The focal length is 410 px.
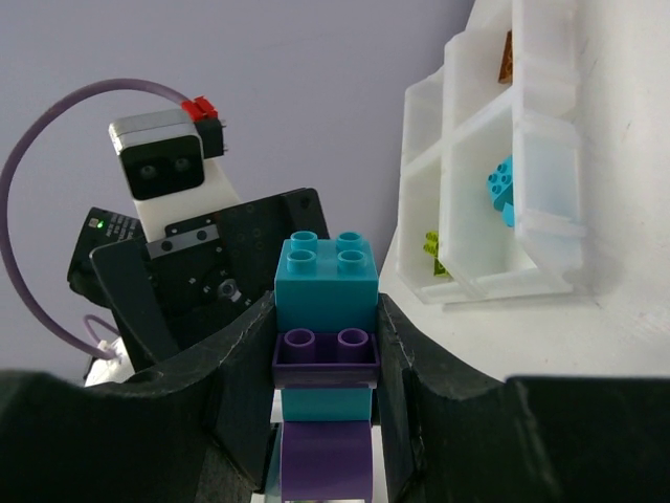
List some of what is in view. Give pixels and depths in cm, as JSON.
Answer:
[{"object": "white tray", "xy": [550, 178], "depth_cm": 36.7}]

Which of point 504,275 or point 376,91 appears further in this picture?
point 376,91

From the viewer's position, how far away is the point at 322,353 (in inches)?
5.06

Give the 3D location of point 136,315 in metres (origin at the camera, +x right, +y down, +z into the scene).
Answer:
(-0.100, 0.032, 0.197)

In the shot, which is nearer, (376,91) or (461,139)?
(461,139)

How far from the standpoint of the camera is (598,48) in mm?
388

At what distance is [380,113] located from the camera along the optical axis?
719 mm

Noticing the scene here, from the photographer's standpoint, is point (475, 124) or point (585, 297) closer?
point (585, 297)

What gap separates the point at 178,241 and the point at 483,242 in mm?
334

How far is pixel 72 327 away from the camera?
744mm

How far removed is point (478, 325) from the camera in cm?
49.5

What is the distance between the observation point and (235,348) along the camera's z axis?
0.091 meters

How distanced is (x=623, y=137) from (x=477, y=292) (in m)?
0.198

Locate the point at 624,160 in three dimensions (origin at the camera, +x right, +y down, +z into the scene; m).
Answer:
(0.240, -0.075, 0.346)

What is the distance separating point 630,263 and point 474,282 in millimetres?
148

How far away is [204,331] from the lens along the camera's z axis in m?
0.233

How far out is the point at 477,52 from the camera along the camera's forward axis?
49.5 cm
